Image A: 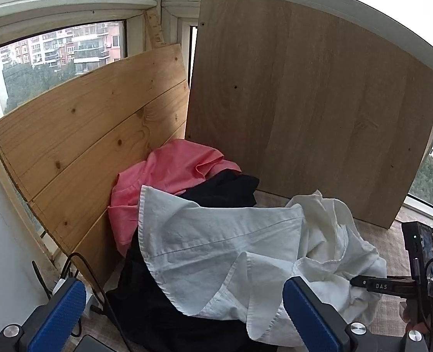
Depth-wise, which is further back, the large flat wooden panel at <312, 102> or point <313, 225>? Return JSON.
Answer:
{"answer": "large flat wooden panel at <312, 102>"}
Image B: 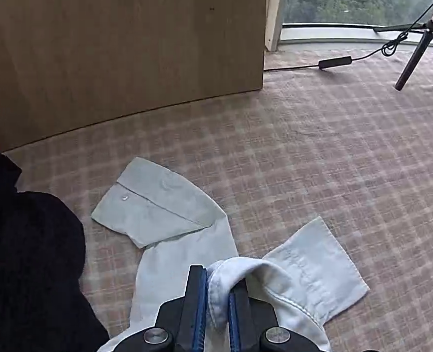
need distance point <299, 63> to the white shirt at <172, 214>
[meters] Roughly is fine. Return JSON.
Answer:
{"answer_m": 0.40}
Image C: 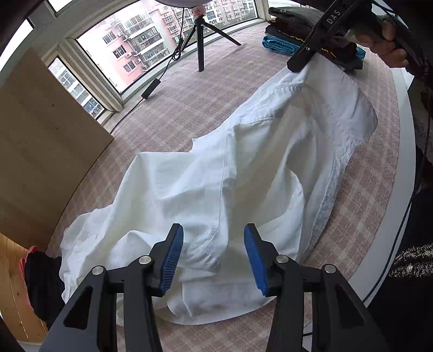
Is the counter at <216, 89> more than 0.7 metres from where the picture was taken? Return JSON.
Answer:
{"answer": false}
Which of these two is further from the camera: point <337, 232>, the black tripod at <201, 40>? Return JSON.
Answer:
{"answer": "black tripod at <201, 40>"}
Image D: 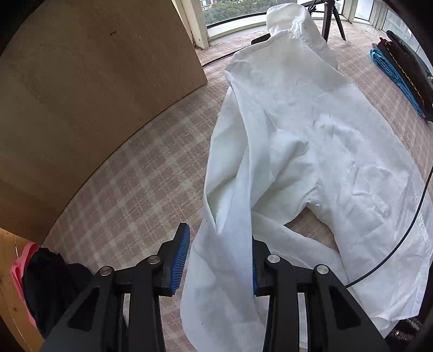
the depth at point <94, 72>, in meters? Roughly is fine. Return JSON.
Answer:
{"answer_m": 0.13}
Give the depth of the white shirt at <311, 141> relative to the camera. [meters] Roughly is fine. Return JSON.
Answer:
{"answer_m": 0.18}
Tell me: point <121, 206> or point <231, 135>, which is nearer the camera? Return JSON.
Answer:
{"answer": "point <231, 135>"}
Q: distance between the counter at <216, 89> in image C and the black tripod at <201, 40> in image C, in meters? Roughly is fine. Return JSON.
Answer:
{"answer_m": 0.20}
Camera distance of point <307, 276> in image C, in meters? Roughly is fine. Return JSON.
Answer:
{"answer_m": 0.06}
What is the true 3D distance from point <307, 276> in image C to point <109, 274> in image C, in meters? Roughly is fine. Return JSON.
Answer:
{"answer_m": 0.10}
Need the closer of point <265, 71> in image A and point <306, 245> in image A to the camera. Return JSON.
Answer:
{"answer": "point <306, 245> in image A"}
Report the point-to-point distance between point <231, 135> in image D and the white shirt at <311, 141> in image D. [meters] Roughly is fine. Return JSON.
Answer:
{"answer_m": 0.10}
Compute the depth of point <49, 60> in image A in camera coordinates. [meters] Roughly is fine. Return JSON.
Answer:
{"answer_m": 0.25}
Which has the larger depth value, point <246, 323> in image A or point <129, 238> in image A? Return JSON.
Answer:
{"answer": "point <129, 238> in image A"}
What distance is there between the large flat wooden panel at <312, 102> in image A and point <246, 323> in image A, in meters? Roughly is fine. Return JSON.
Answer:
{"answer_m": 0.39}
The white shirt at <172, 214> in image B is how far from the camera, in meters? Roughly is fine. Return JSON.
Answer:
{"answer_m": 0.37}
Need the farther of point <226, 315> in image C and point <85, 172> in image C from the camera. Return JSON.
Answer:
{"answer": "point <85, 172> in image C"}
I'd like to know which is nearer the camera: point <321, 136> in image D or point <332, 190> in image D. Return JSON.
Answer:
{"answer": "point <332, 190> in image D"}
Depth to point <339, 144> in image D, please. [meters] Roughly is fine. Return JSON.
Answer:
{"answer_m": 0.17}
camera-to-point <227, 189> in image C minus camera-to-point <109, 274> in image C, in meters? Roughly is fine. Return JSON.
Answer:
{"answer_m": 0.07}
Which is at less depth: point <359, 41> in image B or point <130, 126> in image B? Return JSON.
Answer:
{"answer": "point <130, 126> in image B"}
